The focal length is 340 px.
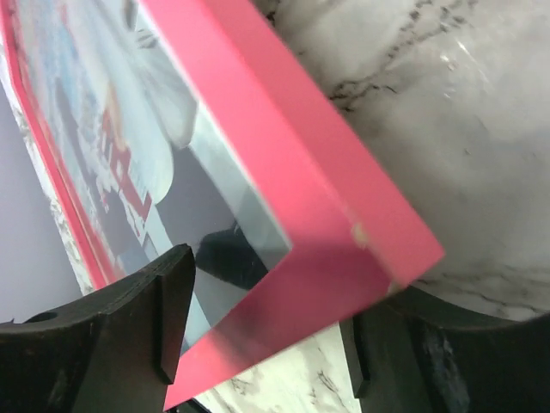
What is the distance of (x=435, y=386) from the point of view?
0.059 metres

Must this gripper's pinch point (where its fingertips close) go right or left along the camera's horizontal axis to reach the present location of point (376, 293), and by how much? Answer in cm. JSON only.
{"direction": "right", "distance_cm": 2.9}

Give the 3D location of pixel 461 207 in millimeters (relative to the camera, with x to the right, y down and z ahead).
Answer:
(60, 0, 109)

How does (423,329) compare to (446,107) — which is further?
(446,107)

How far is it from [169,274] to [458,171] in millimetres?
99

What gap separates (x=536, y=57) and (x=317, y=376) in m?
0.179

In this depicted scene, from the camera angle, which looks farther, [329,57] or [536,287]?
[329,57]

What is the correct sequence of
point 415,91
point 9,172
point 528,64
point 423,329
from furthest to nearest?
point 9,172 → point 415,91 → point 528,64 → point 423,329

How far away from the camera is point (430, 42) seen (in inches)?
3.93

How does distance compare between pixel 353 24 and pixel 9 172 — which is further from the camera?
pixel 9 172

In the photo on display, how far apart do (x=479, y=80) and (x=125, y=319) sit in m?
0.114

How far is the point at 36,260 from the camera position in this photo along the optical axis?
650mm

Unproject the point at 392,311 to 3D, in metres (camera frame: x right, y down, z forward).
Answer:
(0.026, 0.024, 0.077)

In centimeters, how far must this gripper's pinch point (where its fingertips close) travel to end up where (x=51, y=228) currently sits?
68.0

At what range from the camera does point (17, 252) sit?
630 mm

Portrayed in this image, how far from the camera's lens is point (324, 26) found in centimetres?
12.2

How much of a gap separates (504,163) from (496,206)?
0.045 feet

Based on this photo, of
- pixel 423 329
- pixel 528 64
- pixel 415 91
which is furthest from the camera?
pixel 415 91

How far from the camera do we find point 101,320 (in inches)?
2.81

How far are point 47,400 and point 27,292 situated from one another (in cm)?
74.3

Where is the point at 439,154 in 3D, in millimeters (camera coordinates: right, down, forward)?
(52, -17, 108)

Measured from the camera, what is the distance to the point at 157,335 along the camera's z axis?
0.328 ft

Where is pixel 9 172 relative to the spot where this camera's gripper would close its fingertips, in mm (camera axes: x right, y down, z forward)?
(-491, -86, 469)

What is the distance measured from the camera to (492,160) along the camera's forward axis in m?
0.098

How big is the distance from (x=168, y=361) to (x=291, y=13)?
134mm

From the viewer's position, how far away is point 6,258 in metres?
0.619

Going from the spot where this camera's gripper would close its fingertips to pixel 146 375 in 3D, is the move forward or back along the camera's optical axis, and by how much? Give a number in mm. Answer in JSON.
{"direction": "back", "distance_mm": 57}
